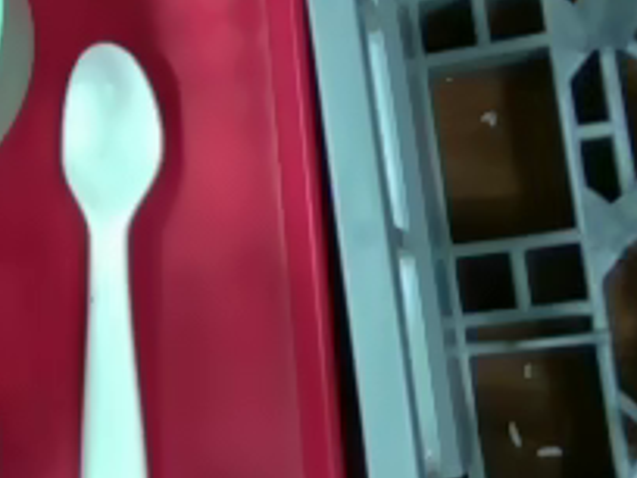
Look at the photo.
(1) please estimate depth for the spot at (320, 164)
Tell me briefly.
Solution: About 29.5 cm.
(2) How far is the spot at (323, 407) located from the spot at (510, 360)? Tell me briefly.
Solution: It's about 5.3 cm.
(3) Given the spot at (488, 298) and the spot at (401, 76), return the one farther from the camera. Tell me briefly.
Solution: The spot at (488, 298) is further.
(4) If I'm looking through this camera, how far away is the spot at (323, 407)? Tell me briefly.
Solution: Depth: 29.1 cm.
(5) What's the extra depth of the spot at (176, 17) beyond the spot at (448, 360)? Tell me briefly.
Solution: By about 5.4 cm.
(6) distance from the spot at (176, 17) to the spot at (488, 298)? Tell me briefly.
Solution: roughly 12.8 cm
